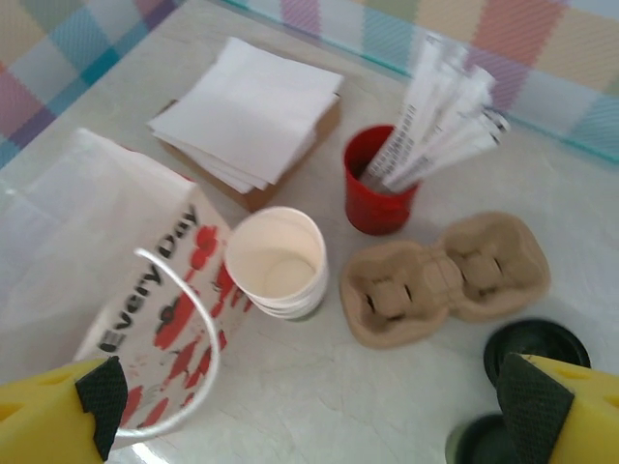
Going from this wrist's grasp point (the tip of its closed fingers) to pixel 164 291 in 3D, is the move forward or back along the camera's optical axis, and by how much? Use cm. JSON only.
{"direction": "forward", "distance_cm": 18.2}

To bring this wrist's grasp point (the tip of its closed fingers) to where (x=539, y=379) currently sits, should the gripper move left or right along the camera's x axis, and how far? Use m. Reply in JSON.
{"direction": "right", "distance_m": 0.047}

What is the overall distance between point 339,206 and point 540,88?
31.9 centimetres

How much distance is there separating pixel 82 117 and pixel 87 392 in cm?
71.6

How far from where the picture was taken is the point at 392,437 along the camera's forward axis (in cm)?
41.9

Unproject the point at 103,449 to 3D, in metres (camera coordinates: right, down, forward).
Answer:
(-0.046, 0.049, 0.085)

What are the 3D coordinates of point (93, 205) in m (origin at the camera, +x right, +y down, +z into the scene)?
(-0.184, -0.024, 0.328)

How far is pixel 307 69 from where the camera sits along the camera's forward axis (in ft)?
1.849

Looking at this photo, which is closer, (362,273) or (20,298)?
(20,298)

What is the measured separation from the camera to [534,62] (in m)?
0.497

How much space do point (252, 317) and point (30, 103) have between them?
0.578 m

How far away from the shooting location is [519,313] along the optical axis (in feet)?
1.491

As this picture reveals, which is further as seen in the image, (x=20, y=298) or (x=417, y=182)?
(x=417, y=182)

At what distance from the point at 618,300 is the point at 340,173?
0.380 m

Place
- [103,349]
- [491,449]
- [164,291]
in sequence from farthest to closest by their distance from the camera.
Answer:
[491,449] → [164,291] → [103,349]

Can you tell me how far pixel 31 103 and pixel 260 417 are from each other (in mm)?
673

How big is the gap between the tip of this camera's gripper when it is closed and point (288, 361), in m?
0.390

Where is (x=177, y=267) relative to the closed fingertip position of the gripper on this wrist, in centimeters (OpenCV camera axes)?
(-9.6, -1.0, 18.8)

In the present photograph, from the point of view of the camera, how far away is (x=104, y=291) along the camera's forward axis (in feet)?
1.215

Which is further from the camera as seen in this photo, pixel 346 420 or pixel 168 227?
pixel 346 420

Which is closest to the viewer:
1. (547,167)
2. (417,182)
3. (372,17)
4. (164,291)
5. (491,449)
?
(164,291)

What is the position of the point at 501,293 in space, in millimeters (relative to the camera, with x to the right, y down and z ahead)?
(203, 62, 391)

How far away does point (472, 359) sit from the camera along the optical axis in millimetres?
441

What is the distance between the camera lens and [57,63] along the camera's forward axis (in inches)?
26.85

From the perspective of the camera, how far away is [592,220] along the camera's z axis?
0.493 metres

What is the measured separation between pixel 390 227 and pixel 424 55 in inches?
8.01

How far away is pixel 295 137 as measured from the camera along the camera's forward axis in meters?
0.518
